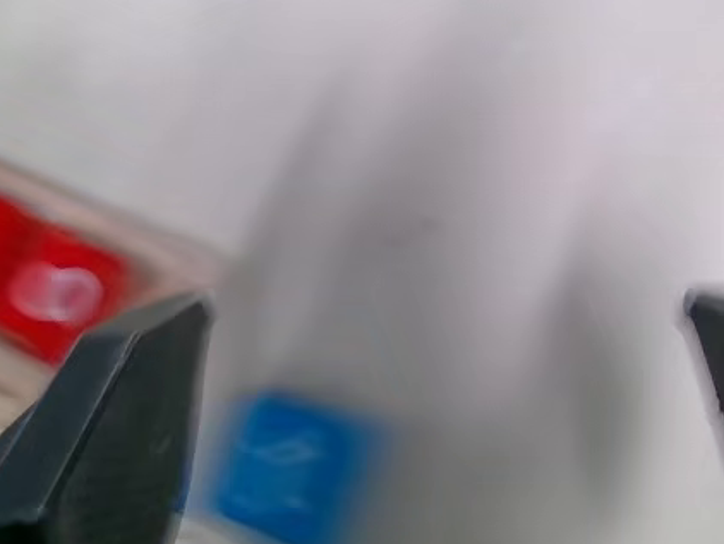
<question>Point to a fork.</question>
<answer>I don't see any fork in this image.</answer>
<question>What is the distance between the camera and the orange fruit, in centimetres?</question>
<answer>I can't tell, because I don't see any orange fruit.</answer>
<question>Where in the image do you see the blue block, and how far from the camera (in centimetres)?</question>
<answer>290,474, 14 cm</answer>
